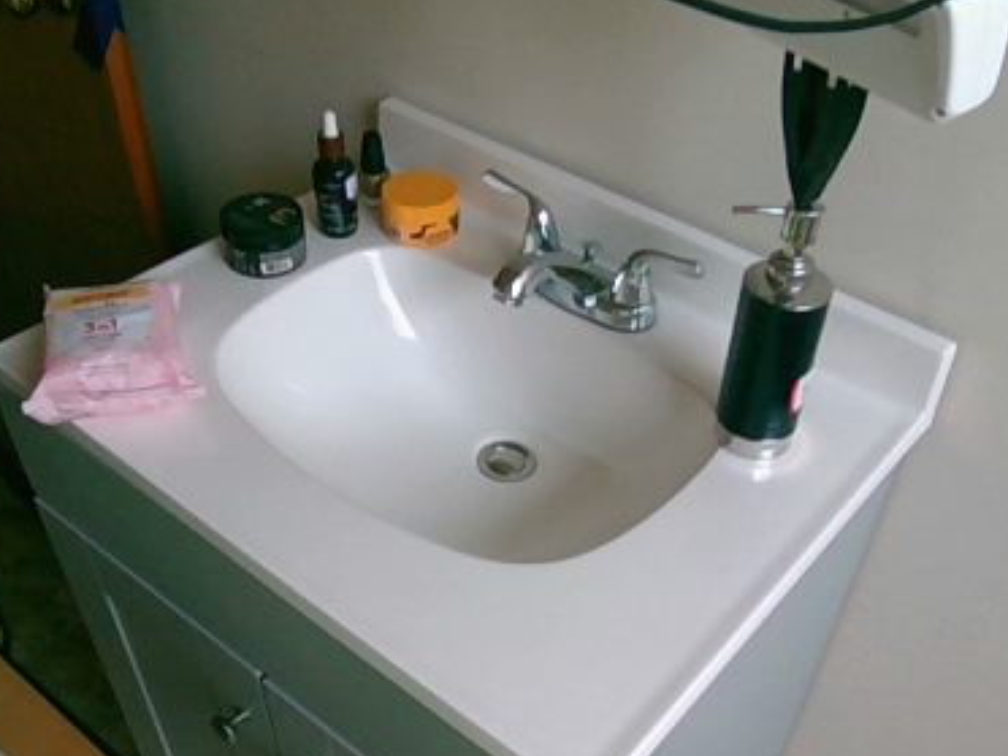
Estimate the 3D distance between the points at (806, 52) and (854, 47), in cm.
4.5
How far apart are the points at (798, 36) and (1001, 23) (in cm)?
11.6
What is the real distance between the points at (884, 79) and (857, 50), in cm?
2.3
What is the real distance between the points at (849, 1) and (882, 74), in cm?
4.1
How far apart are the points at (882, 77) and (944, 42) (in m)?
0.05
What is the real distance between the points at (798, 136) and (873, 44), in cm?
9.0
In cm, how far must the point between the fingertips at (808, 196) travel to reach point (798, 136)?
4.4
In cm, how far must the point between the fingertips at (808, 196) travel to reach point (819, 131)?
5.5
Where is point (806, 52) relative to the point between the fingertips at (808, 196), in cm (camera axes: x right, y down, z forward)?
-2.0, -6.2, -6.8
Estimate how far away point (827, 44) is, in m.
0.58
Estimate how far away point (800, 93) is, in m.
0.63
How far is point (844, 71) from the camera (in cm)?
59.1
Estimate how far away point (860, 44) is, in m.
0.56
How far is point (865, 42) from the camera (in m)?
0.56
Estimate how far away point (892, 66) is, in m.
0.55
